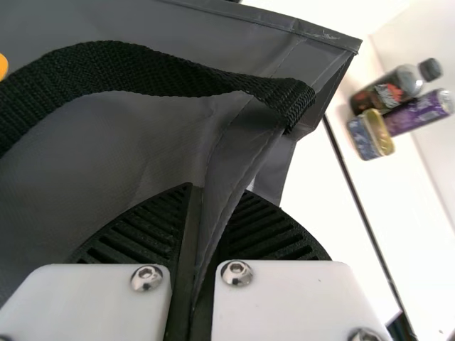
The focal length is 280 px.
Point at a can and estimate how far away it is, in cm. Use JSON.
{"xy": [435, 106], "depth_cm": 47.2}
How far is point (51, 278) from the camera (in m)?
0.07
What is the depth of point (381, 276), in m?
0.50
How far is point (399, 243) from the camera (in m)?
0.54
